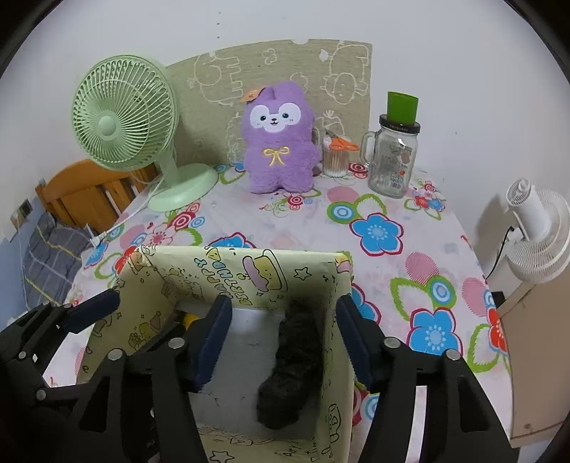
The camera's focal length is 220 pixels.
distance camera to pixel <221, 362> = 0.188 m
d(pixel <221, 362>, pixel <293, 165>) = 0.308 m
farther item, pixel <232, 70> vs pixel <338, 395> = pixel <232, 70>
